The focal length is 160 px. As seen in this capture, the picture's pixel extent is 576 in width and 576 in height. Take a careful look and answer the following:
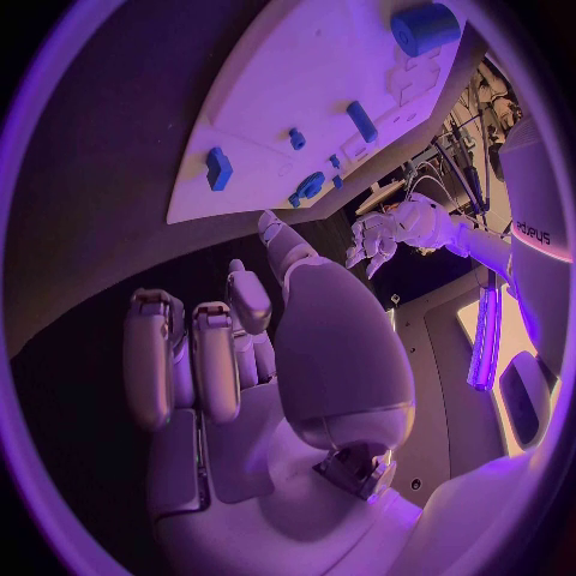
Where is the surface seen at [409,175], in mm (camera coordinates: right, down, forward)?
(1129, -806, 1051)

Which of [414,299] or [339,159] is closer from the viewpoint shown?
[339,159]

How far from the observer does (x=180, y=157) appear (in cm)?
10.0

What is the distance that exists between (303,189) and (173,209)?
218mm

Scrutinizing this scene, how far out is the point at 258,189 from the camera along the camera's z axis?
0.21 meters

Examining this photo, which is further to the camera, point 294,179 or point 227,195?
point 294,179

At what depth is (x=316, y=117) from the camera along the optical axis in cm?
11.9

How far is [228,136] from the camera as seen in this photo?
0.11 metres

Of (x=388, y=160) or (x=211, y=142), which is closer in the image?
(x=211, y=142)

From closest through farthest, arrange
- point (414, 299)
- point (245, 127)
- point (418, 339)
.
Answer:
1. point (245, 127)
2. point (418, 339)
3. point (414, 299)

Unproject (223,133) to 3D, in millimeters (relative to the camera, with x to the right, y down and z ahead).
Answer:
(-48, -99, 101)

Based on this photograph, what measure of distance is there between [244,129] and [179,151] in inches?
2.12

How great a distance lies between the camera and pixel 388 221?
34.5 cm

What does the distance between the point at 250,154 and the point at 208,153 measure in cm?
4.7

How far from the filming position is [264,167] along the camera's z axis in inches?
6.91

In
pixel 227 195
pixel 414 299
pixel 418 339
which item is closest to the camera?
pixel 227 195

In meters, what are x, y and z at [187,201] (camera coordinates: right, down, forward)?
(-0.103, -0.075, 0.146)

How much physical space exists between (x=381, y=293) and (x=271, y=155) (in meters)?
3.29

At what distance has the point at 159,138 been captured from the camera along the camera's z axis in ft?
0.24

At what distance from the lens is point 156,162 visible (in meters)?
0.09

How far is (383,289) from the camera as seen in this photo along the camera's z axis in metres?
2.79

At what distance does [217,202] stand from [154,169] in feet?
0.32

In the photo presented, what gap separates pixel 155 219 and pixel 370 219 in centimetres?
43.5
